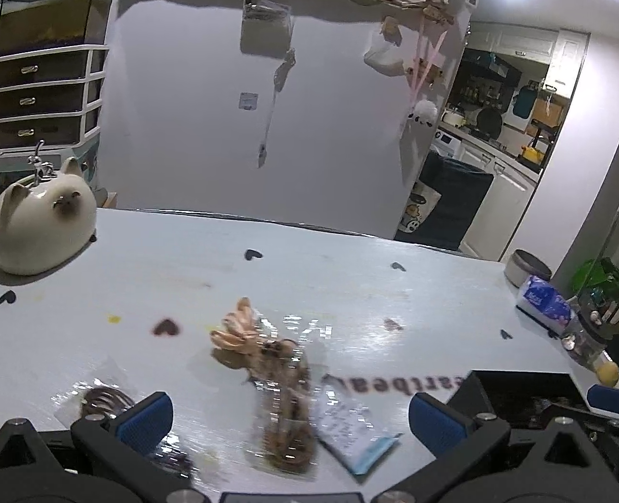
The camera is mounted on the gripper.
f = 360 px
Of the two, the white-and-blue packet at (356, 435) and the spot at pixel (446, 241), which is closest to the camera?
The white-and-blue packet at (356, 435).
Can you tell how far the spot at pixel (209, 207) is from the camera?
Approx. 123.6 centimetres.
Measure the straight-line distance from the spot at pixel (446, 241) to the white-and-blue packet at (356, 435).
Approx. 144.9 centimetres.
Give me the difference in range between the spot at pixel (517, 115) and the spot at pixel (304, 412), the first being farther.
Approx. 227.6 centimetres.
Along the camera's viewing axis, how much farther is the spot at pixel (497, 203) than the spot at pixel (2, 214)?
Approx. 190.2 centimetres.
